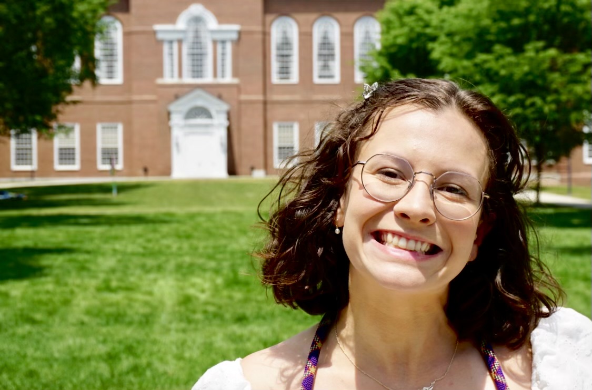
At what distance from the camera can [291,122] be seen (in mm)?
41438

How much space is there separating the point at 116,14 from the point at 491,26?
27774mm

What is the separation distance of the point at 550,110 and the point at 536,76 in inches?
32.7

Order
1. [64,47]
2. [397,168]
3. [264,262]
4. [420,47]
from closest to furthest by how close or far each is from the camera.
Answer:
1. [397,168]
2. [264,262]
3. [64,47]
4. [420,47]

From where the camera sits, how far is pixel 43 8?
20.8 m

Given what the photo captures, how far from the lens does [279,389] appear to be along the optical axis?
6.39 ft

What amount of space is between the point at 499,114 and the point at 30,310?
6751mm

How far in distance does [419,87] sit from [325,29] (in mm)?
40718

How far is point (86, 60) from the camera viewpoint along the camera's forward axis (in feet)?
86.7

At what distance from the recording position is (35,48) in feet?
72.4

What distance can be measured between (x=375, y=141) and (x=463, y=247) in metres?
0.35

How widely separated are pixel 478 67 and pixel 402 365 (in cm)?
1716

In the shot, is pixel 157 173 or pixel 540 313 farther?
pixel 157 173

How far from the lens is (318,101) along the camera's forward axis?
41.3m

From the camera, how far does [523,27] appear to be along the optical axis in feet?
59.2

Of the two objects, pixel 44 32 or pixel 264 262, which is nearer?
pixel 264 262

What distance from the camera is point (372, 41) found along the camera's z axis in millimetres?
41562

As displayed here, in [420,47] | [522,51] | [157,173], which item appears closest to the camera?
[522,51]

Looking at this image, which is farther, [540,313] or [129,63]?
[129,63]

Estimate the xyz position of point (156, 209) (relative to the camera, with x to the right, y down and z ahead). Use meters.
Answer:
(-4.04, 0.42, 21.77)

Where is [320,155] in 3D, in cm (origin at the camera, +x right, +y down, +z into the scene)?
(7, -11, 213)

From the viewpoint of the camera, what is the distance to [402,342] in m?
2.01

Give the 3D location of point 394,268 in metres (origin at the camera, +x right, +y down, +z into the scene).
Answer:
(0.23, 0.17, 1.79)
